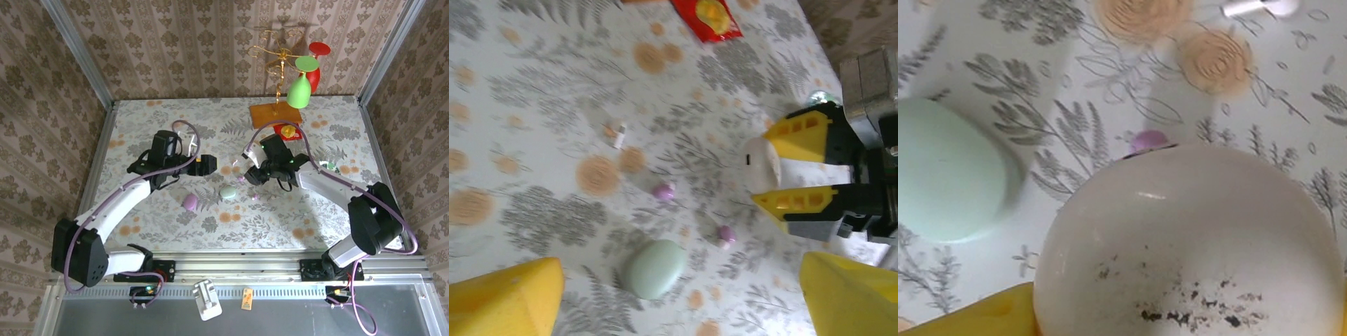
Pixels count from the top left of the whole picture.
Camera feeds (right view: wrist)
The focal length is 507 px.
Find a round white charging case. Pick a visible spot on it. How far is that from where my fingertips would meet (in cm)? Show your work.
Where the fingertips would meet: at (1187, 308), depth ~ 9.3 cm
Round white charging case: at (1191, 285), depth ~ 7.0 cm
Forward = object depth - fingertip depth = 7.0 - 9.3 = -2.3 cm
Right of the fingertips ~ 0.0 cm
Down from the fingertips ~ -1.2 cm
Total distance = sqrt(forward**2 + right**2 + down**2) = sqrt((-2.3)**2 + 0.0**2 + (-1.2)**2) = 2.6 cm
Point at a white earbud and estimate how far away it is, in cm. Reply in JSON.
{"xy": [1260, 4], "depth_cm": 20.2}
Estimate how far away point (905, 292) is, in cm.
18.8
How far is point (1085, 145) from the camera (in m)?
0.201
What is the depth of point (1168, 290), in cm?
7.0
